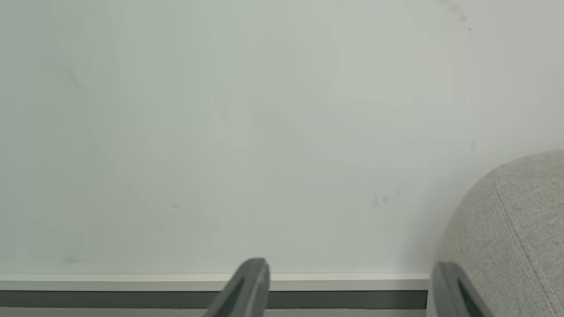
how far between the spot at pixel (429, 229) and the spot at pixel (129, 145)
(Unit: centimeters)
approx. 41.2 centimeters
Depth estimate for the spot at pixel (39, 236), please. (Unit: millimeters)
approx. 674 millimeters
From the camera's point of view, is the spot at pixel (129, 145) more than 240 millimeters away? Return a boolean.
true
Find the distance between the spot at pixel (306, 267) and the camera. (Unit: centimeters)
approx. 62.4 centimeters
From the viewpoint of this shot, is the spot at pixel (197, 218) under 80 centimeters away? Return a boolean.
true
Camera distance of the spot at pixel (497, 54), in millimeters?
approx. 447 millimeters
